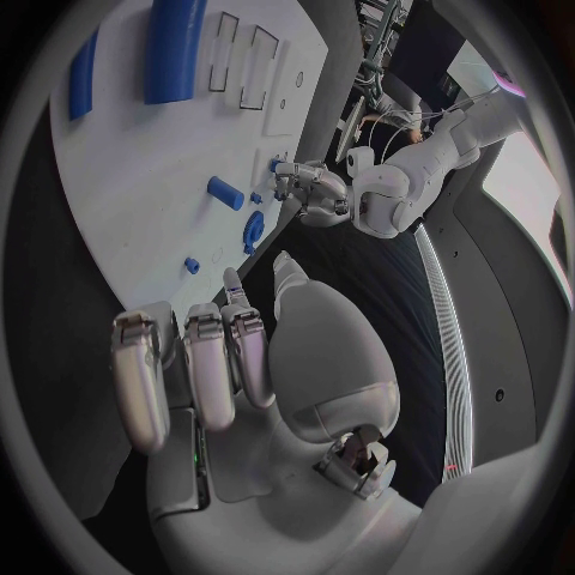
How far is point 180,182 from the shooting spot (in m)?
0.11

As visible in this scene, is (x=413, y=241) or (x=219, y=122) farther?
(x=413, y=241)

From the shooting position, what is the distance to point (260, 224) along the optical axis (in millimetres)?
310

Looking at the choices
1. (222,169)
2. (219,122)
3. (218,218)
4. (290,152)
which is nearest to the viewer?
(219,122)

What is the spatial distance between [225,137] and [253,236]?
0.18 metres

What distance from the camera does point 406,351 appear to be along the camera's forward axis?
1027 mm

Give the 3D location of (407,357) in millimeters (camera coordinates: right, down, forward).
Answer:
(986, 442, 1004)

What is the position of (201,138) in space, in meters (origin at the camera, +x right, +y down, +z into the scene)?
(-0.072, -0.106, 0.109)

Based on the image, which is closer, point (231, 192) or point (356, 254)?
point (231, 192)

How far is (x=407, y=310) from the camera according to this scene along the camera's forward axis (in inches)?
49.61

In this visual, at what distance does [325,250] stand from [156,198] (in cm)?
116.6

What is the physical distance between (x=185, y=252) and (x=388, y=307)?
4.681ft

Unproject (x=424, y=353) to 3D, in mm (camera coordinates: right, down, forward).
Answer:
(1283, 481, 1080)

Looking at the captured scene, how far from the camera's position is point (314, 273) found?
102.4 centimetres

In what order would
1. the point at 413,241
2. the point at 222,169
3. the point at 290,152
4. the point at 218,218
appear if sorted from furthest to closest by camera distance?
the point at 413,241 > the point at 290,152 > the point at 218,218 > the point at 222,169

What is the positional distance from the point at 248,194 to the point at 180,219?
0.463 feet

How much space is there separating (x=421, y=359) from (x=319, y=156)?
1.47 meters

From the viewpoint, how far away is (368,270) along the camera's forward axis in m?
1.29

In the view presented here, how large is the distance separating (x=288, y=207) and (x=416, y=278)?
201.9 centimetres

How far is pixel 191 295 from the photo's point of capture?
0.22 meters

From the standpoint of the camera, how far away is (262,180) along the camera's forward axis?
24.5 centimetres

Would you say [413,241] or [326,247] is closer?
[326,247]

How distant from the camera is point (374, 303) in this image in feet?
3.69
